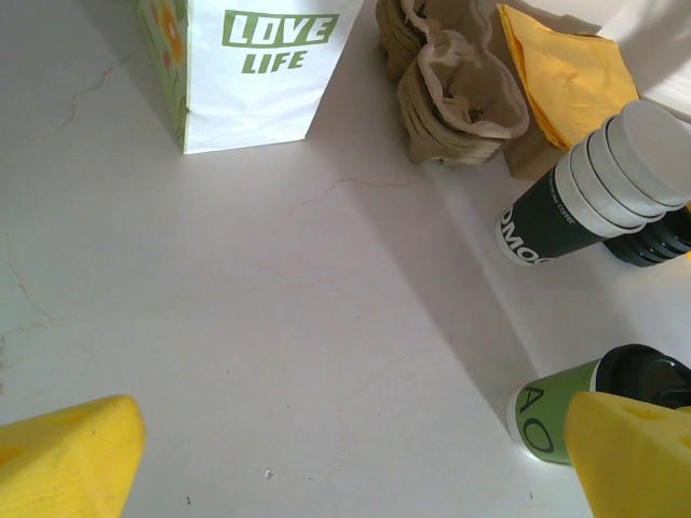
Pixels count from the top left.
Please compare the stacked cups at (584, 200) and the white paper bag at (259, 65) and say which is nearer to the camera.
The white paper bag.
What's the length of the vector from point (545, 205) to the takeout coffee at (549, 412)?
17.2 centimeters.
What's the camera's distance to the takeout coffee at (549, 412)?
30.3 centimeters.
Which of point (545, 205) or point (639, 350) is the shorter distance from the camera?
Point (639, 350).
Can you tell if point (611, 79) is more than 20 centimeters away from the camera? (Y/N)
Y.
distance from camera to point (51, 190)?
29.5 centimeters.
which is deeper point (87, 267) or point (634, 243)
Point (634, 243).
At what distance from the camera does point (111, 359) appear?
26.8 centimeters.
